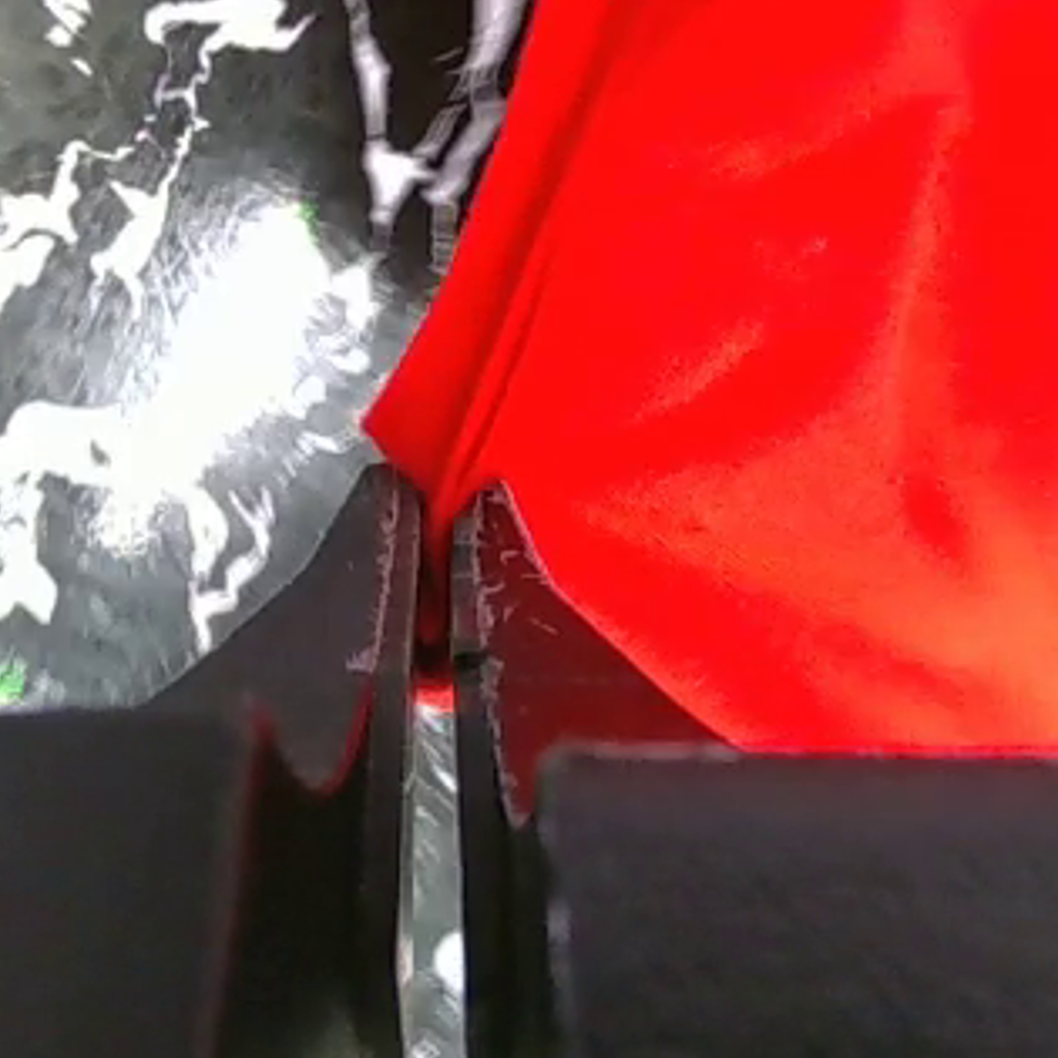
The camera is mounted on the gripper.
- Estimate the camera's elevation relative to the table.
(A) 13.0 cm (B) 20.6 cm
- (B) 20.6 cm
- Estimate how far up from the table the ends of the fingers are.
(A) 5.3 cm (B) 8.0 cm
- (B) 8.0 cm
